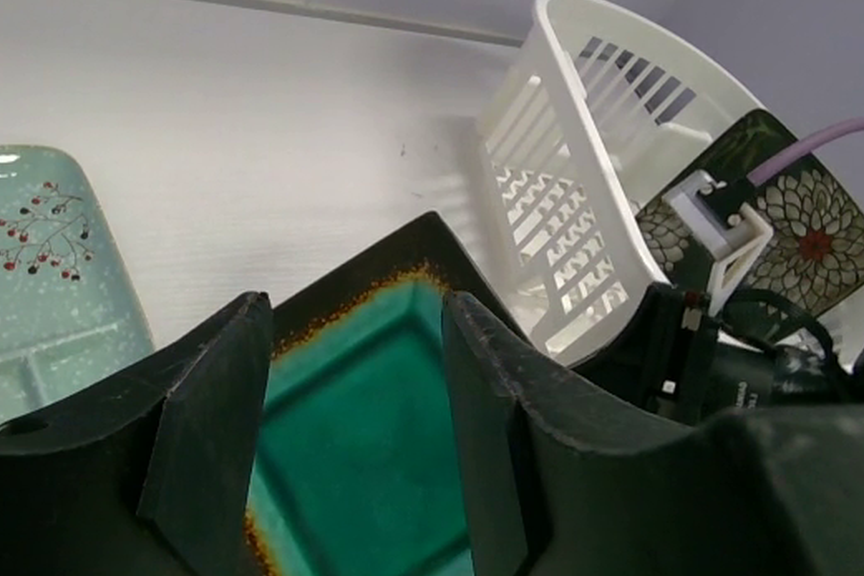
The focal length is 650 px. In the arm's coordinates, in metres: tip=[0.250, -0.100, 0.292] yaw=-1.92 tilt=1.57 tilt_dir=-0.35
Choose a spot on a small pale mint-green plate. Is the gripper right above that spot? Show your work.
Small pale mint-green plate: pixel (4, 304)
Spot straight below the gripper: (162, 558)
Error right in the image ≈ -0.120 m
Error up in the image ≈ 0.129 m
Image right, in the arm's axes = (cos(yaw), sin(yaw)) = (cos(-1.92), sin(-1.92)) = (-0.342, -0.940)
Image up, in the arm's axes = (-sin(yaw), cos(yaw)) = (0.940, -0.342)
Move = error right × image right + error up × image up = -0.120 × (-0.342, -0.940) + 0.129 × (0.940, -0.342) = (0.162, 0.069) m
Goal = tip + move = (0.250, -0.100) + (0.162, 0.069) = (0.412, -0.031) m
Length of the move = √(0.162² + 0.069²) = 0.176 m
Lined up (within 0.02 m)? 0.176 ≥ 0.02, so no
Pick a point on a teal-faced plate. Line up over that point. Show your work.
Teal-faced plate: pixel (354, 522)
Spot straight below the gripper: (162, 558)
Error right in the image ≈ 0.088 m
Error up in the image ≈ 0.015 m
Image right, in the arm's axes = (cos(yaw), sin(yaw)) = (cos(-1.92), sin(-1.92)) = (-0.342, -0.940)
Image up, in the arm's axes = (-sin(yaw), cos(yaw)) = (0.940, -0.342)
Move = error right × image right + error up × image up = 0.088 × (-0.342, -0.940) + 0.015 × (0.940, -0.342) = (-0.016, -0.088) m
Goal = tip + move = (0.250, -0.100) + (-0.016, -0.088) = (0.234, -0.188) m
Length of the move = √((-0.016)² + (-0.088)²) = 0.089 m
Lined up already (within 0.02 m)? 0.089 ≥ 0.02, so no
